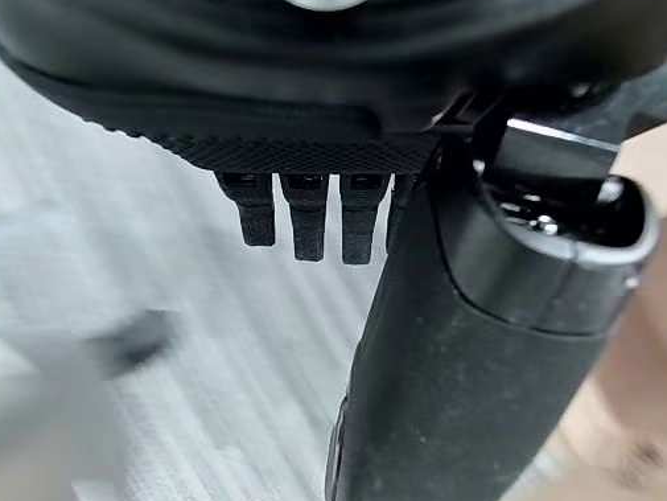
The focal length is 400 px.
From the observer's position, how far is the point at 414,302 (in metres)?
0.080

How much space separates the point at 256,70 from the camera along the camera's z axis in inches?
2.14

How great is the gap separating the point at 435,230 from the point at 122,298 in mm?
615

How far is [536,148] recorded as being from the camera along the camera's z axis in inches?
2.46

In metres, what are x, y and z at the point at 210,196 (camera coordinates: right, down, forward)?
(-0.203, -0.090, 0.667)

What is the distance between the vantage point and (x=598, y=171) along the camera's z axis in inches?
2.52

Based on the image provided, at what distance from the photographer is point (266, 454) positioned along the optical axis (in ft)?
1.977

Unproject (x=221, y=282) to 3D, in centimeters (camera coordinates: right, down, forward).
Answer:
(-17.8, 5.0, 64.1)

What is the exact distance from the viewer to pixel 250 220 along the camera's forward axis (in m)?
0.159

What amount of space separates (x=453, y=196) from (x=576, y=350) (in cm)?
3.6

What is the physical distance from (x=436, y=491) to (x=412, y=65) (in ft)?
0.304

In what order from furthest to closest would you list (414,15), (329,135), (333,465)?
(333,465) > (329,135) > (414,15)

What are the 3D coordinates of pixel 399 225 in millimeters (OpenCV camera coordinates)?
(14, -5, 85)

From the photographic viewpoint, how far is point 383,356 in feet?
0.293

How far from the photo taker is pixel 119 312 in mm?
583

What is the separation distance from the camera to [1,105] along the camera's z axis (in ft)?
1.957

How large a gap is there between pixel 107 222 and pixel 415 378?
0.636m

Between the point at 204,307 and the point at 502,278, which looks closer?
the point at 502,278

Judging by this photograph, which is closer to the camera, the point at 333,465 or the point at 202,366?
the point at 333,465

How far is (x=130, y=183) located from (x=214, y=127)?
25.25 inches

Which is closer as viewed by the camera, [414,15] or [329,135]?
[414,15]

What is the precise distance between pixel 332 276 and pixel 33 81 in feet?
2.151

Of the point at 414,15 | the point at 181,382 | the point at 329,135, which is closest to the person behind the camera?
the point at 414,15
